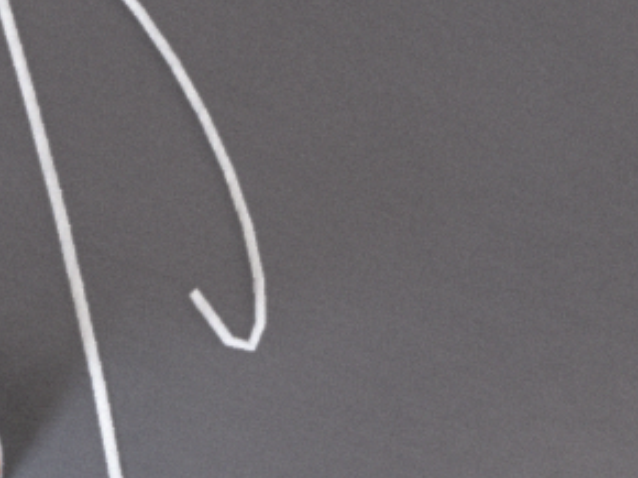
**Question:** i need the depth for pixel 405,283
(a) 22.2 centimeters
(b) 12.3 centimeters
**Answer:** (a)

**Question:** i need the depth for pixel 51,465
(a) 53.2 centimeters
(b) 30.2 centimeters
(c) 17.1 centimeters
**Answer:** (c)

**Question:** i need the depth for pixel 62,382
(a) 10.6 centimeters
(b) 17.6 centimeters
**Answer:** (b)

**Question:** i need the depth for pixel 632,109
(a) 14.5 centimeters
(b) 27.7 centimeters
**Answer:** (b)

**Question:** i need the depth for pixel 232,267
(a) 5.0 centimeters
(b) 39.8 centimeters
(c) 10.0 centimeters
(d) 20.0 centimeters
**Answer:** (d)

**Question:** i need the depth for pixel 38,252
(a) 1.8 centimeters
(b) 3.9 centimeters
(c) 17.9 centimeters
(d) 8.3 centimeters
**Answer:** (c)

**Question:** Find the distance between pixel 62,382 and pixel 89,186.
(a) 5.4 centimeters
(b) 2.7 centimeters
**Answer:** (a)

